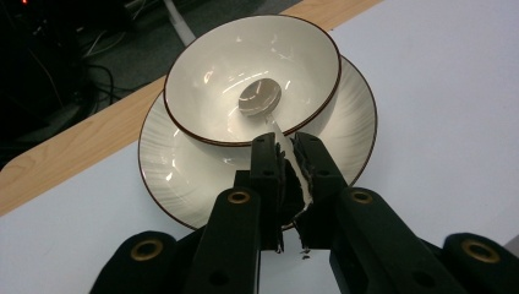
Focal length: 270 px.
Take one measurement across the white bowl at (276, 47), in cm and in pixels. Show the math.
True size ≈ 11.0 cm
Opposite edges: (164, 94), (340, 66)
Apparent size = √((340 - 164)² + (94 - 66)²) = 178 px
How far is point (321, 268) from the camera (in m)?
0.166
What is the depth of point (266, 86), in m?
0.205
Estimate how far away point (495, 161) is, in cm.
17.9
